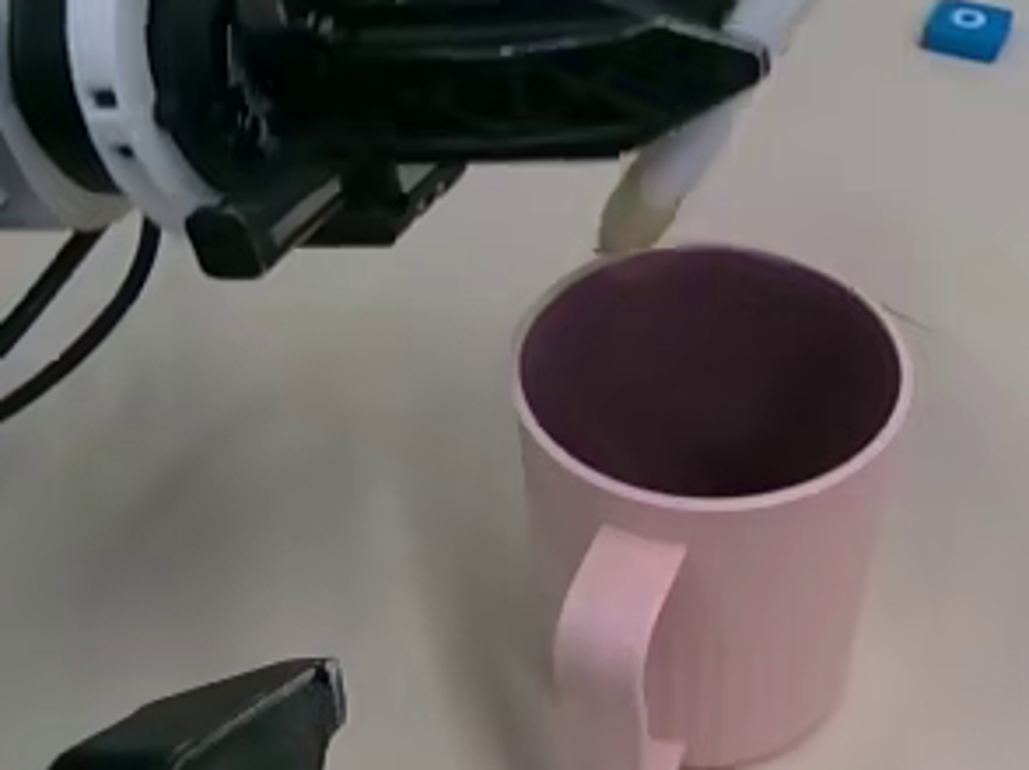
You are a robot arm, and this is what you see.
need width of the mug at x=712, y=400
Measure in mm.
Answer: It's about 65 millimeters across.
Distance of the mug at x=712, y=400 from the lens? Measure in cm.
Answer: Around 30.4 centimeters.
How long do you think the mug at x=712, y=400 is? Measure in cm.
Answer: I'd put the mug at x=712, y=400 at 11.2 centimeters.
